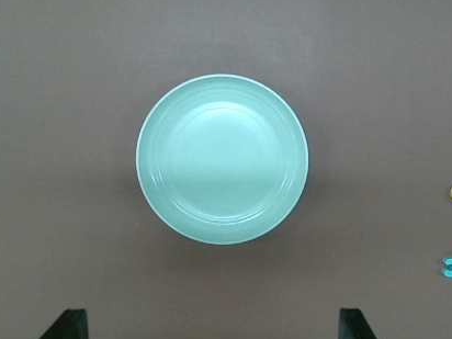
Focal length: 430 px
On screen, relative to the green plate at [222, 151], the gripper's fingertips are lower.
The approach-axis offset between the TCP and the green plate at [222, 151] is 34.7cm.
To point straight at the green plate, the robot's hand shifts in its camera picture up.
